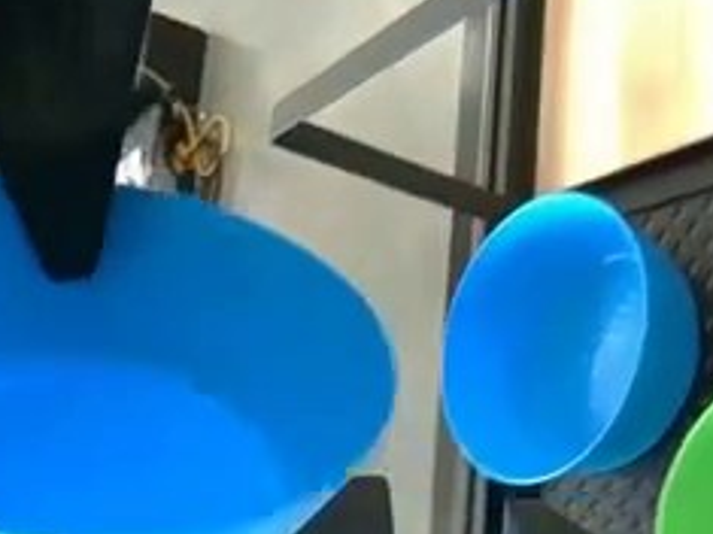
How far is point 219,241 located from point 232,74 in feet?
10.342

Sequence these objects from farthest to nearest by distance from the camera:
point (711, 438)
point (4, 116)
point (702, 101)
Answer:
point (702, 101) → point (711, 438) → point (4, 116)

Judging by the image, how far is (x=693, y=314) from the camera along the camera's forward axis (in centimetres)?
38.2

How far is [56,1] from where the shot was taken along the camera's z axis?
193 mm

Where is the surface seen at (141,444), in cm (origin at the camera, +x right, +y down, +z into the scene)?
(-4.7, 3.9, 21.0)

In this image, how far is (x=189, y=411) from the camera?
21.8 cm

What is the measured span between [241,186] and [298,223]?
1.520 feet

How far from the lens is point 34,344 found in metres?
0.219

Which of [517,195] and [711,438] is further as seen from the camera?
[517,195]

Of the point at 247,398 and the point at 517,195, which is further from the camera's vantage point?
the point at 517,195

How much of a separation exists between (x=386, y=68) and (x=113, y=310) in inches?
5.66

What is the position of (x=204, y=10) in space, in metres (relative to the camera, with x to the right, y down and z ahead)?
(-0.560, -0.932, 3.716)

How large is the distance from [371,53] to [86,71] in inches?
5.67

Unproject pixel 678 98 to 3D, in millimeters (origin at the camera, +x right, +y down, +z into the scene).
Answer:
(140, -72, 437)

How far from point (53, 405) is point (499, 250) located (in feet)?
0.813

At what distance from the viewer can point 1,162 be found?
0.669ft

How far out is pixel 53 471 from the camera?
7.87 inches

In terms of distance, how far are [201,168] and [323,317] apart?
3.111m

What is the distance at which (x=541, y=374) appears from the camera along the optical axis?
1.422 feet

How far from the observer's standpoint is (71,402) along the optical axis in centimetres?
21.6

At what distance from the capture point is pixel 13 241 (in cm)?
21.8

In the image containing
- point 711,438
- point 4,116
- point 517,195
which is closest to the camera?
point 4,116

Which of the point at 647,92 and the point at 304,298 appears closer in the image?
the point at 304,298
